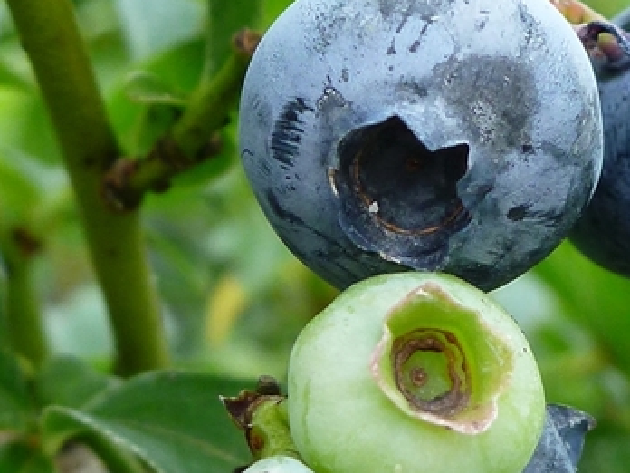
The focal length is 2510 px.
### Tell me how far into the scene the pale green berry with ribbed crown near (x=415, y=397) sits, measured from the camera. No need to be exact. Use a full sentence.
The camera is separated from the pale green berry with ribbed crown near (x=415, y=397) by 0.10 metres.

